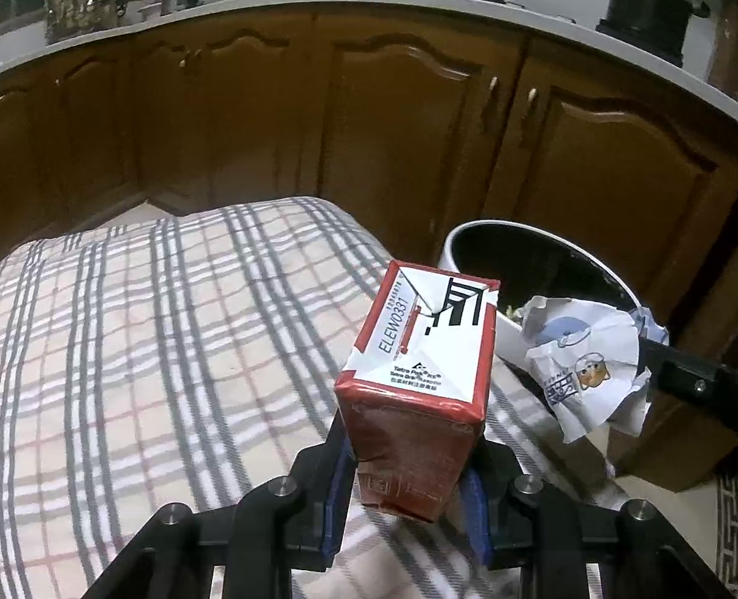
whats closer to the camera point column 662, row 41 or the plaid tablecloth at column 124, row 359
the plaid tablecloth at column 124, row 359
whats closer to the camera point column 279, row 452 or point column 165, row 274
point column 279, row 452
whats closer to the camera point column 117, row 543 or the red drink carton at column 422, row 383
the red drink carton at column 422, row 383
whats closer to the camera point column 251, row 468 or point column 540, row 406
point column 251, row 468
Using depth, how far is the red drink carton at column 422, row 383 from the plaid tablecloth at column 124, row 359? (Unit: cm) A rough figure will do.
About 22cm.
